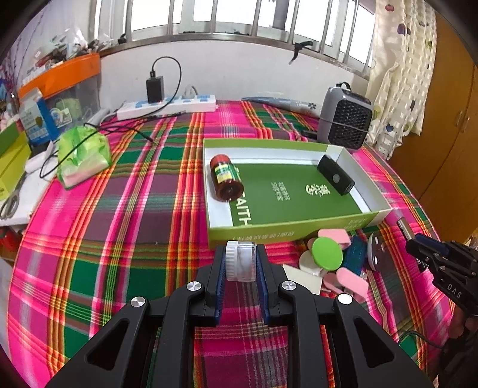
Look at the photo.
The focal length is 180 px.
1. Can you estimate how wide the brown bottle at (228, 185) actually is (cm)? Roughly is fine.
3 centimeters
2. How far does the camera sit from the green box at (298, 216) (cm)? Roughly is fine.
21 centimeters
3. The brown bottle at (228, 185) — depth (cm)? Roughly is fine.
19 centimeters
